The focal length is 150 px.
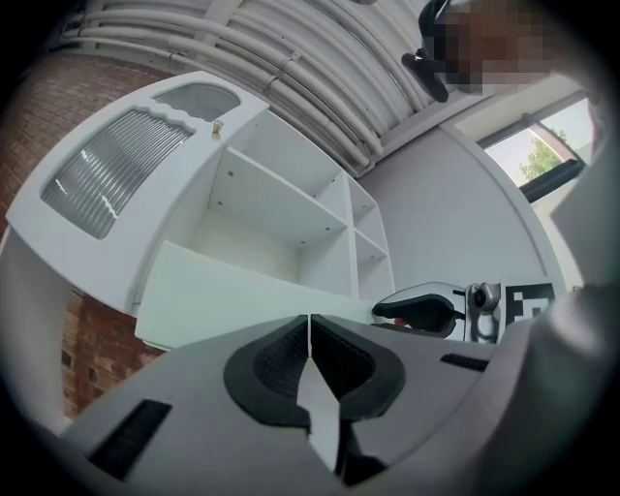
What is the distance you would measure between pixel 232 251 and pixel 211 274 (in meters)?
0.372

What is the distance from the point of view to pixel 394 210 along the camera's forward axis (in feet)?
3.351

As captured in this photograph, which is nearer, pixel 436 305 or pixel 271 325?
pixel 271 325

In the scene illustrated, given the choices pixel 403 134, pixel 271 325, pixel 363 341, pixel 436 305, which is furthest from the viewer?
pixel 403 134

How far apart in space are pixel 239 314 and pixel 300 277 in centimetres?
45.1

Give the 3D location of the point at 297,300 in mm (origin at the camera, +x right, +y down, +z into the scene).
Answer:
(-10, 47, 119)

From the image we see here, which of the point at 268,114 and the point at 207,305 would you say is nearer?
the point at 207,305

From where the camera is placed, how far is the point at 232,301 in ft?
0.316

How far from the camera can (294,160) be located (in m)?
0.572

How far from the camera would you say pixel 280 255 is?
0.538m

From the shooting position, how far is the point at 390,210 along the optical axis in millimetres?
1048

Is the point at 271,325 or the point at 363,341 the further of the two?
the point at 271,325

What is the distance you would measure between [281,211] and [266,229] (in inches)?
4.41

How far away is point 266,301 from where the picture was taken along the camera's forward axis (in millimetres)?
107

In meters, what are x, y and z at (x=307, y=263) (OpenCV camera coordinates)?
(-0.008, 0.065, 0.542)

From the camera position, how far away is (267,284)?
111mm

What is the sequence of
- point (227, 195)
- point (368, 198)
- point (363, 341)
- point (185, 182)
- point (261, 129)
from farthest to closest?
point (368, 198) → point (261, 129) → point (227, 195) → point (185, 182) → point (363, 341)

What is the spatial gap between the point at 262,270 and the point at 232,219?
19.7 centimetres

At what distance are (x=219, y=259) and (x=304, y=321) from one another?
396 millimetres

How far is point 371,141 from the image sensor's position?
0.958m

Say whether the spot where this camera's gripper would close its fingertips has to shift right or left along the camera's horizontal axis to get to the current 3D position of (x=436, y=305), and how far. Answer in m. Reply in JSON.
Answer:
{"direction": "right", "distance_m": 0.143}

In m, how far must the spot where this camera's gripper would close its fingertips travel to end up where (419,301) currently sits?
0.128

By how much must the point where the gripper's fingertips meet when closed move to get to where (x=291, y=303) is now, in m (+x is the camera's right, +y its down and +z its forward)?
(-0.023, -0.005, 0.006)

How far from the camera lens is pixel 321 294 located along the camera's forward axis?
0.132m

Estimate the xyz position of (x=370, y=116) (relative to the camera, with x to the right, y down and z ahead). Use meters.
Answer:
(0.573, -1.218, 1.055)

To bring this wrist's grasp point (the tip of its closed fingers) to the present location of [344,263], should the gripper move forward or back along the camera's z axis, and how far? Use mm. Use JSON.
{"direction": "forward", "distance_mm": 294}

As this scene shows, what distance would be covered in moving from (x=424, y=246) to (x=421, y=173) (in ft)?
2.002
